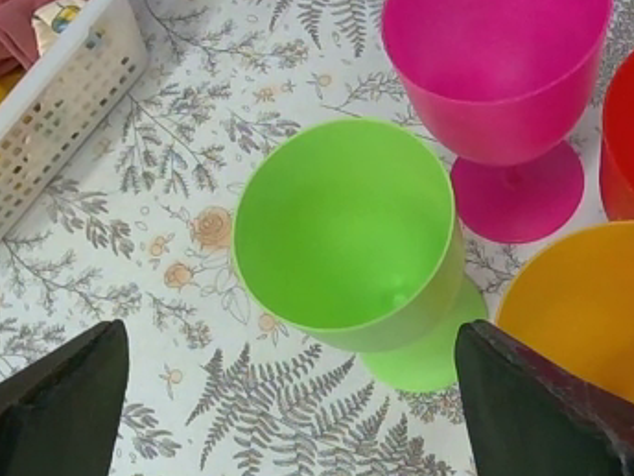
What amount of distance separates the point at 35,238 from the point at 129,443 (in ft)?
0.56

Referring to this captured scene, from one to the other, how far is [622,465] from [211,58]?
48.5 centimetres

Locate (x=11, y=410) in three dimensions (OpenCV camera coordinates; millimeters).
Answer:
(-40, 23, 93)

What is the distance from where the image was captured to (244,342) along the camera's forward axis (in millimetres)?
438

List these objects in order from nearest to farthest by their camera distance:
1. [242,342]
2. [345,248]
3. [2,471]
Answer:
[2,471]
[345,248]
[242,342]

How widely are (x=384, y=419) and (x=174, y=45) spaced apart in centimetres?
31.6

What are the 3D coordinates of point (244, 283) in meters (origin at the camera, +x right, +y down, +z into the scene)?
(-0.027, 0.016, 0.262)

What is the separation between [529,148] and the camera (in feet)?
0.98

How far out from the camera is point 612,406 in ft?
0.32

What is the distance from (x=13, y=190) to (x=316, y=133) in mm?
298

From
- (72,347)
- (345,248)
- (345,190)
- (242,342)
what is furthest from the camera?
(242,342)

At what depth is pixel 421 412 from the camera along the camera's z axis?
0.39 metres

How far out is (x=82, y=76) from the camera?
1.542ft

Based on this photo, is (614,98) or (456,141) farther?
(456,141)

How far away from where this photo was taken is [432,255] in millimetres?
338

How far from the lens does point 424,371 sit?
15.58 inches

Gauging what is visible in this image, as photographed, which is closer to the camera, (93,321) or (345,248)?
(345,248)

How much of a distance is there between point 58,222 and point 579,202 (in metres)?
0.35

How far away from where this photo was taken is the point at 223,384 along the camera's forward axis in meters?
0.43

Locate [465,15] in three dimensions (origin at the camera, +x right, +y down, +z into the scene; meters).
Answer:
(0.066, -0.099, 0.324)

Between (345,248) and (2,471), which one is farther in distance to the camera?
(345,248)

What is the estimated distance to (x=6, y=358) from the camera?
487mm

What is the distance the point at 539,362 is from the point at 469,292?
11.46 inches
